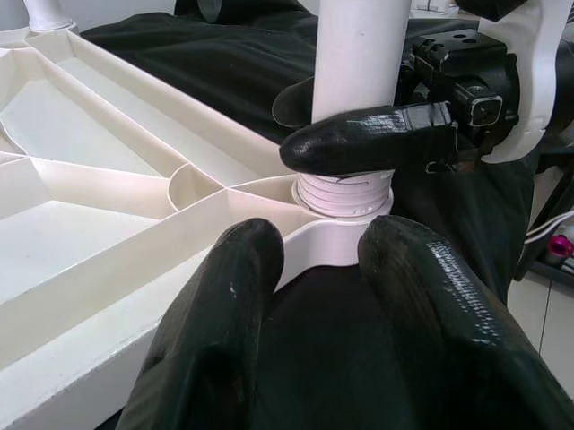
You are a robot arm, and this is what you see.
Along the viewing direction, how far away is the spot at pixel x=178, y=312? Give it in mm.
64 millimetres.

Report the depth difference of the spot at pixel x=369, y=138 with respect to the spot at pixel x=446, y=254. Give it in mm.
50 millimetres.

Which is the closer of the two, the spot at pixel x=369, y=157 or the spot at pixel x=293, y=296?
The spot at pixel x=369, y=157.

